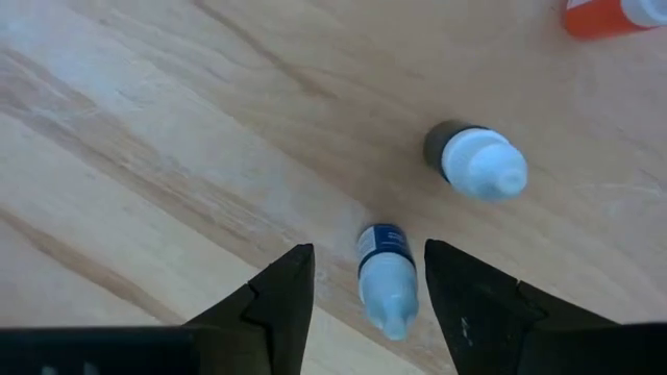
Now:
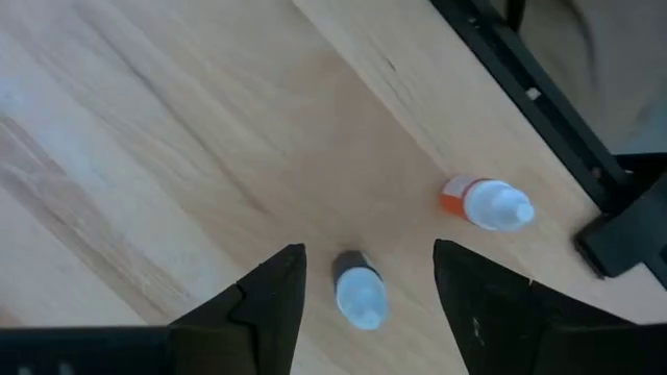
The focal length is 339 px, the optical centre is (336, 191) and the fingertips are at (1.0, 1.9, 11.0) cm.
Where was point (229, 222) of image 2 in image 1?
[288, 119]
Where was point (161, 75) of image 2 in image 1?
out of view
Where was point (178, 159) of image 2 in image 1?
[208, 54]
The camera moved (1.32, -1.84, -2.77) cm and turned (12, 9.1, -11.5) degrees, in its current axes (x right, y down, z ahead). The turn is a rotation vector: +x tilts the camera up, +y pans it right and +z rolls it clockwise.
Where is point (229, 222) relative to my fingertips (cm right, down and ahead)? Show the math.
In image 1: (288, 119)
Lens distortion: small
Corrected for the turn = (288, 119) rotated by (-12, -9.1, 11.5) degrees = (242, 176)
Shift in y = 176 - 222 = -46 px
Pixels from centre = 176 - 191 = -15 px
Depth = (focal length * move down - pixels from centre * move ahead) / shift = (339 * (-1.84) - (-15) * (-2.77)) / (-46) = (-623.76 - 41.55) / (-46) = -665.31 / (-46) = 14.5 cm
Right of the camera = (x - centre x) * depth / focal length = (229 - 336) * 14.5 / 339 = -4.6 cm
Down from the camera = (y - centre y) * depth / focal length = (222 - 191) * 14.5 / 339 = 1.3 cm
Offset = (right, down, depth) - fingertips = (-4.6, 1.3, 14.5) - (1.0, 1.9, 11.0) = (-5.6, -0.6, 3.5) cm
If I closed now, would that point be between the fingertips? no
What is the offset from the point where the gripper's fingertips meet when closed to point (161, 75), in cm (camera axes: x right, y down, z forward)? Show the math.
In image 1: out of view, so can't triangulate
Depth by eye ≈ 13.7 cm
Right of the camera = (x - centre x) * depth / focal length = (161 - 336) * 13.7 / 339 = -7.1 cm
Down from the camera = (y - centre y) * depth / focal length = (75 - 191) * 13.7 / 339 = -4.7 cm
Offset = (right, down, depth) - fingertips = (-7.1, -4.7, 13.7) - (1.0, 1.9, 11.0) = (-8.1, -6.6, 2.7) cm
If I closed now, would that point be between the fingertips? no
